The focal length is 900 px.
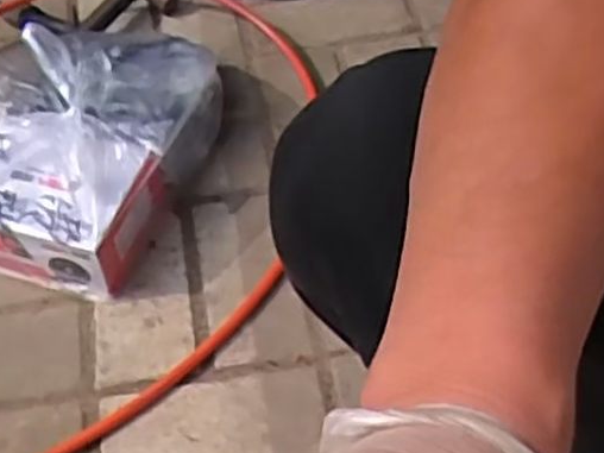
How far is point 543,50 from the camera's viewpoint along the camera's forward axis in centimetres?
30.0

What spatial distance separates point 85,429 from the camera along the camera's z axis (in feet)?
2.354

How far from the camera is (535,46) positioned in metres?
0.301

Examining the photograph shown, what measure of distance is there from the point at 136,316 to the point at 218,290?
7.7 centimetres

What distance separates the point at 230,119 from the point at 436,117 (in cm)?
66.5

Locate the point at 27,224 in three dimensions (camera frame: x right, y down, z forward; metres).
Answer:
(-0.237, -0.002, 0.761)

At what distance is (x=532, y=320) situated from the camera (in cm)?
24.2

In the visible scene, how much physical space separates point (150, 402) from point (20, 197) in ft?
0.702

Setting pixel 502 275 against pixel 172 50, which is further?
pixel 172 50

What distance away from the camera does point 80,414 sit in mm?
734

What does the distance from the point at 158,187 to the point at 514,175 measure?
595 millimetres

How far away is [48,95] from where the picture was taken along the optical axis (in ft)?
2.704

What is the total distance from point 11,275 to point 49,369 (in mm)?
105

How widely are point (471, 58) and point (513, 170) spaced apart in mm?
49

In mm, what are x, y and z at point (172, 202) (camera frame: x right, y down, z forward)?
(-124, -23, 855)

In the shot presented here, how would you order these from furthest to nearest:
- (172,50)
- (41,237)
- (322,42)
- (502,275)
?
(322,42) → (172,50) → (41,237) → (502,275)

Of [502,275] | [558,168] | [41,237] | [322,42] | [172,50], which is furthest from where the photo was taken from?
[322,42]

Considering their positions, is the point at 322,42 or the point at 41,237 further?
the point at 322,42

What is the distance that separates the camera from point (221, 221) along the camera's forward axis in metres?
0.858

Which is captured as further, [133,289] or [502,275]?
[133,289]

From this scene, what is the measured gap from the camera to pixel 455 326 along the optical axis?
0.242m

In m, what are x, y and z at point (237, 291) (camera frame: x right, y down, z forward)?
(-0.058, 0.059, 0.809)

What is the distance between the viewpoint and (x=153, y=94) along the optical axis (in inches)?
32.72
